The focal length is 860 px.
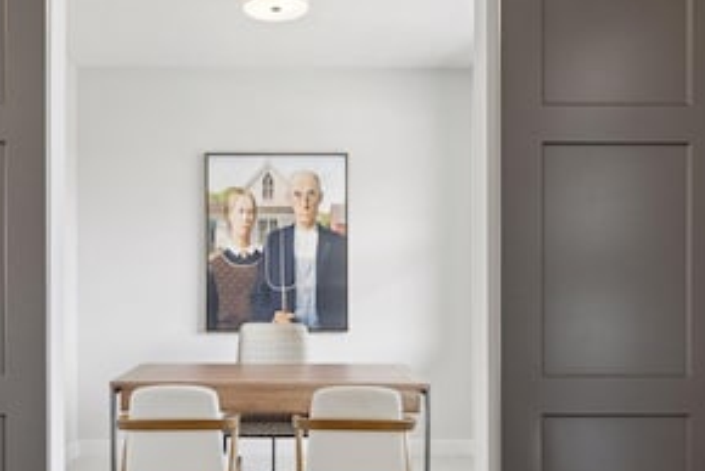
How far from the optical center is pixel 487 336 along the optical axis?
2.20m

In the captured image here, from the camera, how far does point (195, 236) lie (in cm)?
576

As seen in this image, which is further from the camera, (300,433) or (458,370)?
(458,370)

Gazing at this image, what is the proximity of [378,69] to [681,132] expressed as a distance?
12.6ft

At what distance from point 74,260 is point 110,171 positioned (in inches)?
25.9

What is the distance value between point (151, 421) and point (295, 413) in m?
0.78

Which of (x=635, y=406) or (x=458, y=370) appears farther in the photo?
(x=458, y=370)

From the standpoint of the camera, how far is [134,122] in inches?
227

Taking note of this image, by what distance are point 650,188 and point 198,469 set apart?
197 centimetres

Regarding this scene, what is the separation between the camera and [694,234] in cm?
220

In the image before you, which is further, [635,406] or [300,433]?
[300,433]

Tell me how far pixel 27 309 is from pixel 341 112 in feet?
13.2

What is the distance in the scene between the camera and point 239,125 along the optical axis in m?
5.82

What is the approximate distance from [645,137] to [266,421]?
2814 mm

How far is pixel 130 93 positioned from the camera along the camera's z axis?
5780mm

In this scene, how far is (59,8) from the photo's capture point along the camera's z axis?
2.22 meters

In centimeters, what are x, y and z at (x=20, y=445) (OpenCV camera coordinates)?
(-81, 51, 202)

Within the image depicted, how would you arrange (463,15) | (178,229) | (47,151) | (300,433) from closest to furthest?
(47,151)
(300,433)
(463,15)
(178,229)

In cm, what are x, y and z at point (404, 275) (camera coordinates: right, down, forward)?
(34, 28, 590)

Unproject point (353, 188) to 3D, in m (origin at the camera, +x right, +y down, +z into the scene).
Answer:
(0.00, -0.31, 5.86)

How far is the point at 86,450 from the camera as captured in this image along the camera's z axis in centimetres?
558

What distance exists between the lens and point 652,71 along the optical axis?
2.21 meters

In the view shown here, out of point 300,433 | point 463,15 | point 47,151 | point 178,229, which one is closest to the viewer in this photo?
point 47,151
